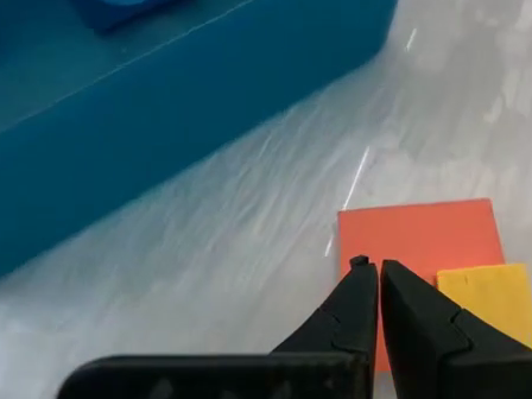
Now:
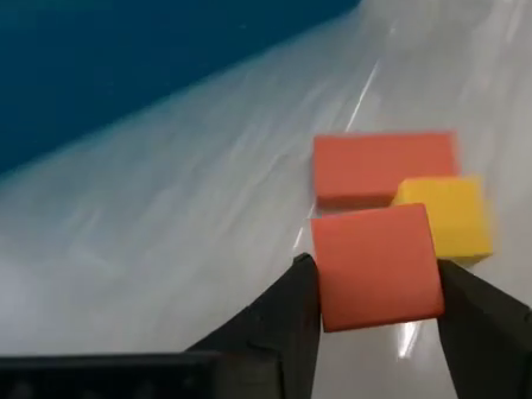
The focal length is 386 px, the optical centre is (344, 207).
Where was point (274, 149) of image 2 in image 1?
[292, 224]
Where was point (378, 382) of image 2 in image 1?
out of view
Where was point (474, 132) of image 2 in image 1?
[513, 196]
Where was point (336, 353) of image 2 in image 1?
out of view
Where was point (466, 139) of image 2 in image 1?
[504, 205]
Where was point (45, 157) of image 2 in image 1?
[57, 241]
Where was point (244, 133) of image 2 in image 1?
[259, 208]
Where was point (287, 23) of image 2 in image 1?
[303, 83]
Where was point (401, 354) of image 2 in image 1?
out of view
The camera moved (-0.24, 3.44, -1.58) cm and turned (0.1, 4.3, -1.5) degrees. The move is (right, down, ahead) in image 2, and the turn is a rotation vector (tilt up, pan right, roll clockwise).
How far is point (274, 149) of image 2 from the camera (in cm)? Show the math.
In image 1: (292, 224)
Lens distortion: small
Corrected for the turn = (292, 224) rotated by (-0.1, -4.3, 1.5) degrees = (262, 223)
Disparity in y = 223 - 149 = 74 px
Pixels from centre = 223 - 207 = 16 px
Depth = (focal length * move down - pixels from centre * move ahead) / disparity = (386 * 3.44 - 16 * (-1.58)) / 74 = (1327.84 - (-25.28)) / 74 = 1353.12 / 74 = 18.3 cm
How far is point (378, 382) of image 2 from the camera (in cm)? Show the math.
In image 1: out of view, so can't triangulate
Estimated depth ≈ 14.8 cm
